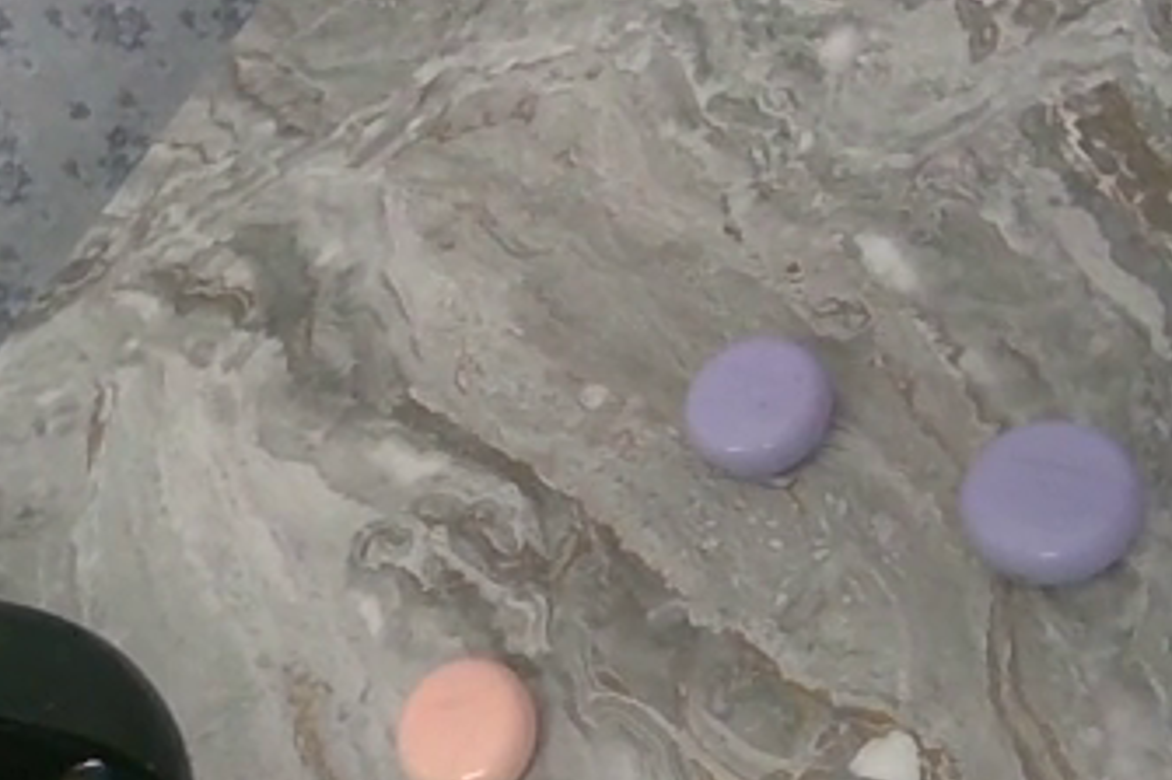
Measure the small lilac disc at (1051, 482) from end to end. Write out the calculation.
Physical size ≈ 4.7 cm
Endpoints: (1051, 424), (1051, 582)
Apparent size = 582 − 424 = 158 px
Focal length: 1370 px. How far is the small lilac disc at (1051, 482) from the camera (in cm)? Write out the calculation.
Distance = focal length × physical size ÷ apparent size = 1370 × 4.7 ÷ 158 = 40.8 cm
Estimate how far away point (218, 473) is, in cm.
59.1
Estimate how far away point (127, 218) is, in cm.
72.7
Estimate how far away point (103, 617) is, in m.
0.58
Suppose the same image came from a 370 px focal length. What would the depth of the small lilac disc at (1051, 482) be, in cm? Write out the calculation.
Distance = focal length × physical size ÷ apparent size = 370 × 4.7 ÷ 158 = 11.0 cm
